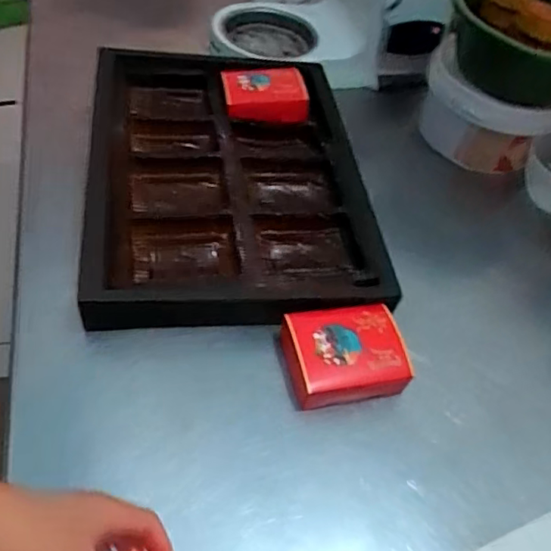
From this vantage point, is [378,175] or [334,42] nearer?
[334,42]

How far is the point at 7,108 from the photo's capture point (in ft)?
6.50

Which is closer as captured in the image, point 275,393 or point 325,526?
point 325,526

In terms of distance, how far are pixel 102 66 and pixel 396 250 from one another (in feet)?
1.82

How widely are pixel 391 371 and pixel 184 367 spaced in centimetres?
20.3

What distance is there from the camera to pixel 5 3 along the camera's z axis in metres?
2.02

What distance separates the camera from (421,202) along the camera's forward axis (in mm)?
985

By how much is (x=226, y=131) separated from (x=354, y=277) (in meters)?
0.28

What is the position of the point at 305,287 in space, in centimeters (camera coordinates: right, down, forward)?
(3.2, 1.3, 61.1)

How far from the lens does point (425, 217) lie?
98.5 centimetres

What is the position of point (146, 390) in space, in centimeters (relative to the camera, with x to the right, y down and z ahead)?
(-12.4, 11.1, 55.6)

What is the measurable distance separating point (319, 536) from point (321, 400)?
0.12 meters

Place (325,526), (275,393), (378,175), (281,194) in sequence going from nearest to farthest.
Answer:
1. (325,526)
2. (275,393)
3. (281,194)
4. (378,175)

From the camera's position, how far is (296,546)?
491 mm

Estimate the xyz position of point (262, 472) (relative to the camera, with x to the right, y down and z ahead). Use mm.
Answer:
(-12, 179, 526)

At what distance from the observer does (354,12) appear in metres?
0.90

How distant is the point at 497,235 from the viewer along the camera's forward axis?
0.91 metres

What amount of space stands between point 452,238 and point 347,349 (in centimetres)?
47.5

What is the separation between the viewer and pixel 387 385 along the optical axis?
0.57 m

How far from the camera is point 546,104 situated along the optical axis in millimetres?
782

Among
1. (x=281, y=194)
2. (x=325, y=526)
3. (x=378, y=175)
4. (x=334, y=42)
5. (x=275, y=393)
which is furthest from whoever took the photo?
(x=378, y=175)

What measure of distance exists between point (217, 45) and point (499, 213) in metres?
0.51

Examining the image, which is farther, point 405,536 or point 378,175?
point 378,175
